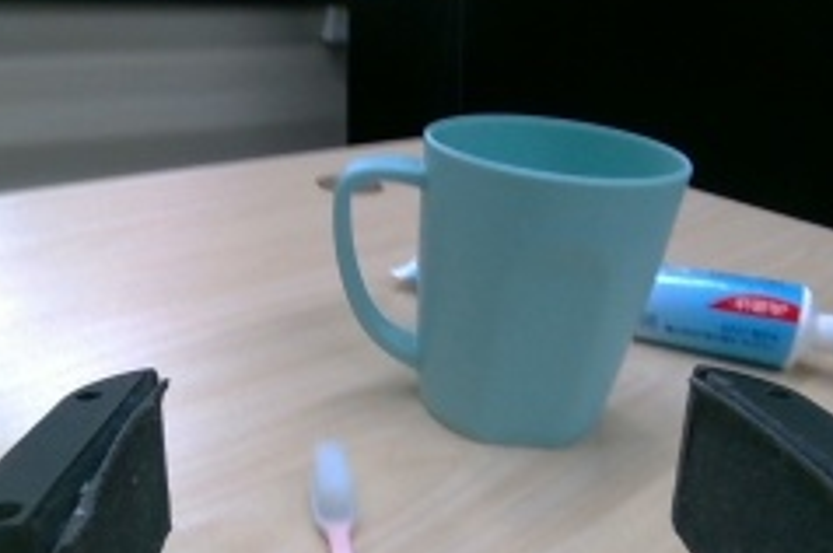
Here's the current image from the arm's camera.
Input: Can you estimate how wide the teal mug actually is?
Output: To fit around the teal mug, the fingers should spread 107 millimetres.
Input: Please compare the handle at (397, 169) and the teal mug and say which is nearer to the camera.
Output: Comparing the handle at (397, 169) and the teal mug, the smaller distance from the camera belongs to the teal mug.
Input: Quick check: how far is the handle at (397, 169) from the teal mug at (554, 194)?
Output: The Euclidean distance from the handle at (397, 169) to the teal mug at (554, 194) measures 58 millimetres.
